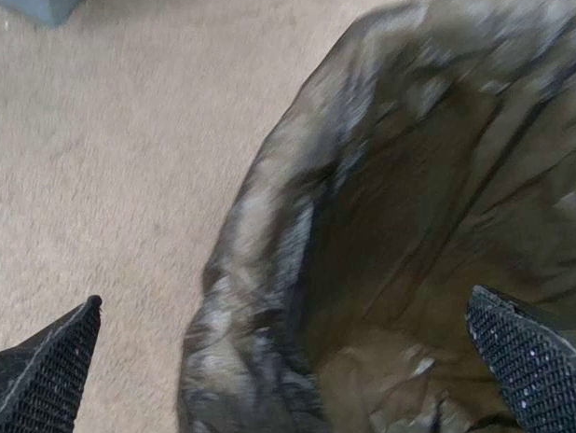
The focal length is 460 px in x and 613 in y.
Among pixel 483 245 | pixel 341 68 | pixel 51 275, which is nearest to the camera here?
pixel 341 68

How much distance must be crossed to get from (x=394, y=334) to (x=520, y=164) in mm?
150

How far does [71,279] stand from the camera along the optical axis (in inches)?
16.11

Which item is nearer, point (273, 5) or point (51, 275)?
point (51, 275)

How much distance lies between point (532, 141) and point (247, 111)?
34.2cm

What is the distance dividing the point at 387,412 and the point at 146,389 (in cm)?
20.0

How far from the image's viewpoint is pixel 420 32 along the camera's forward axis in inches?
6.95

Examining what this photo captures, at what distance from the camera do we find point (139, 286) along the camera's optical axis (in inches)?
16.33

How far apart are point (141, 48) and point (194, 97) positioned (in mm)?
87

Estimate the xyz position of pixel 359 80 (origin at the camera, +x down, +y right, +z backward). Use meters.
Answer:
(-0.036, 0.025, -0.167)

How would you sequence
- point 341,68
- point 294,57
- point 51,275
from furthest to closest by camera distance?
point 294,57 > point 51,275 > point 341,68

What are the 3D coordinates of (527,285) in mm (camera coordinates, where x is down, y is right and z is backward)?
(32, 144, -286)

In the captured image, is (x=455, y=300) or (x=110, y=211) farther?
(x=110, y=211)

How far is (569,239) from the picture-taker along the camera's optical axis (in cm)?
25.6

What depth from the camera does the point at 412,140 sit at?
8.44 inches

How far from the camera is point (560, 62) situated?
0.199 metres

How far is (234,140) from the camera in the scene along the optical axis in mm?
500

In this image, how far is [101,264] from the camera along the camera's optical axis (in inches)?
16.52

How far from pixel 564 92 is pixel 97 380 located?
0.358 m

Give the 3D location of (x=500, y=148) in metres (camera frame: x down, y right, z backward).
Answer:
(-0.024, 0.100, -0.229)

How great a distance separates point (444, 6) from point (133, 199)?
0.350 meters

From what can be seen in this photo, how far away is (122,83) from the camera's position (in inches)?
20.36

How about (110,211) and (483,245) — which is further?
(110,211)
